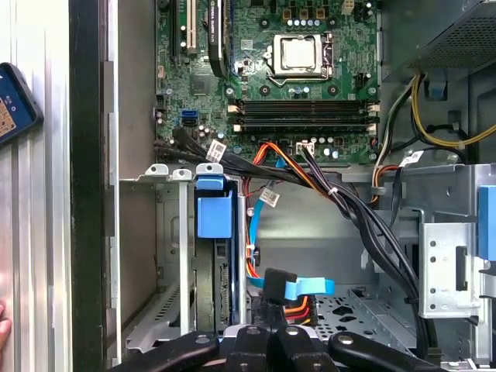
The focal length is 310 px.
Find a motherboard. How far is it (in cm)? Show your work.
Position in the image: (253, 73)
Endpoints: (156, 82), (377, 82)
Size in the image = 377 − 156 = 221 px
Physical size ≈ 24.4 cm
Distance from the camera = focal length × physical size ÷ size in the image = 310 × 24.4 ÷ 221 = 34.2 cm
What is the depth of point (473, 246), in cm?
19.2
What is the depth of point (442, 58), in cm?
28.4
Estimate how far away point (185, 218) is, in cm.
20.0
